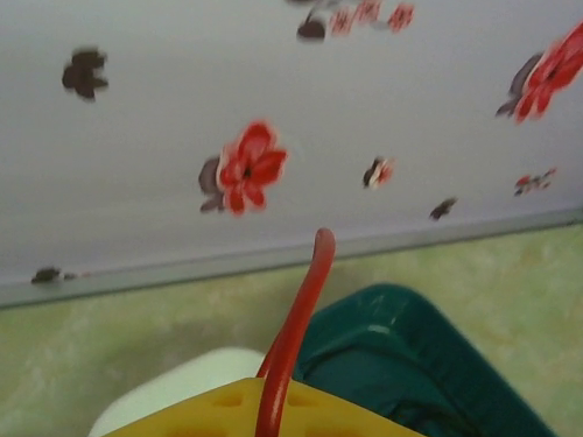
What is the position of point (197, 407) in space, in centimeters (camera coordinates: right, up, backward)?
(-1.6, -3.2, -7.5)

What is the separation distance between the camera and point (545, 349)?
52.4cm

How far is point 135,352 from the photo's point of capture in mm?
414

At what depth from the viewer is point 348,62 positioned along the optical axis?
1.307 feet

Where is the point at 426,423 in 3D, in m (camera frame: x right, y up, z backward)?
(0.124, -0.190, -0.427)

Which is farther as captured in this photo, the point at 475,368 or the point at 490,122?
the point at 490,122

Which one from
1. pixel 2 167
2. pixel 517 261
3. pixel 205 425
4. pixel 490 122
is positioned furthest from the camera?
pixel 517 261

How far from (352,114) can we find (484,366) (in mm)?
258

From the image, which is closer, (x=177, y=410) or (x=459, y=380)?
(x=177, y=410)

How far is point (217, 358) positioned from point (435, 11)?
0.338 meters

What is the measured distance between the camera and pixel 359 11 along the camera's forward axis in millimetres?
367

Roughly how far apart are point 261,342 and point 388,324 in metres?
0.133

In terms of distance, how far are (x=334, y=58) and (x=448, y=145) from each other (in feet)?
0.658

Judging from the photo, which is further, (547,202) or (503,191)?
(547,202)

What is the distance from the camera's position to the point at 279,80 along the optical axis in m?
0.388

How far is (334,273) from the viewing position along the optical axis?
53.3cm

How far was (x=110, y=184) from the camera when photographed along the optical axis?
0.404 m

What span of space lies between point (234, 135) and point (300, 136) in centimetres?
6.6

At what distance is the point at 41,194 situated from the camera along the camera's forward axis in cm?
38.4

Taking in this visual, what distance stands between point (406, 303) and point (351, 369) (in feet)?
0.277

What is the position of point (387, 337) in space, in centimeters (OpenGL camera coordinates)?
(9.9, -12.3, -48.0)

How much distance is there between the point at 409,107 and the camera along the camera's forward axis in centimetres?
46.3

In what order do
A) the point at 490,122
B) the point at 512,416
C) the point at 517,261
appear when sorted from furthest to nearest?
the point at 517,261 > the point at 490,122 > the point at 512,416
